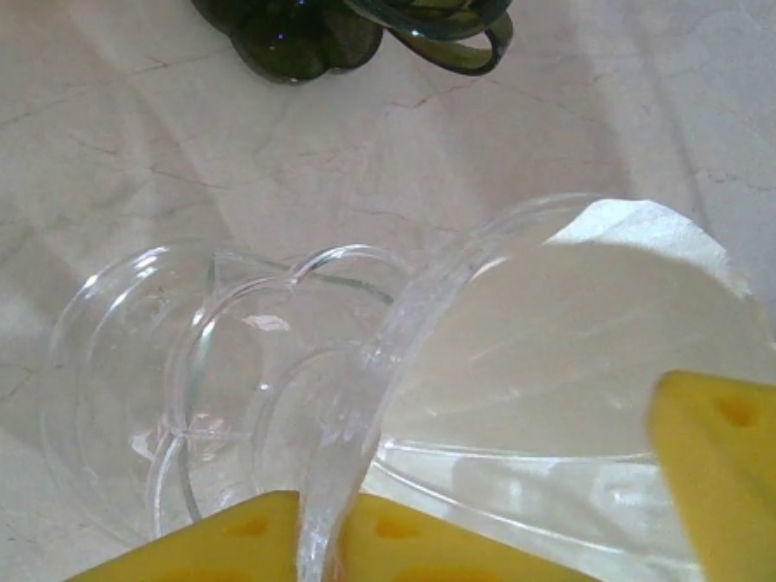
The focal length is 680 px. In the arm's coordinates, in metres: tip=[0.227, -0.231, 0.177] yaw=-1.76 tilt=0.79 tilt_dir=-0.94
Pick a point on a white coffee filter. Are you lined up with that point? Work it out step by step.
White coffee filter: pixel (586, 324)
Where the gripper would land if it went straight down: (45, 417)
Error right in the picture: about 0.062 m
Error up in the picture: about 0.028 m
Picture right, in the arm's axes = (cos(yaw), sin(yaw)) = (cos(-1.76), sin(-1.76)) = (-0.188, -0.982)
Picture up, in the arm's axes = (-sin(yaw), cos(yaw)) = (0.982, -0.188)
Move = error right * picture right + error up * picture up = 0.062 * (-0.188, -0.982) + 0.028 * (0.982, -0.188) = (0.016, -0.066) m
Goal = tip + move = (0.227, -0.231) + (0.016, -0.066) = (0.243, -0.297) m
Length of the move = sqrt(0.016^2 + (-0.066)^2) = 0.068 m
Lined up (within 0.02 m)? 0.068 >= 0.02, so no
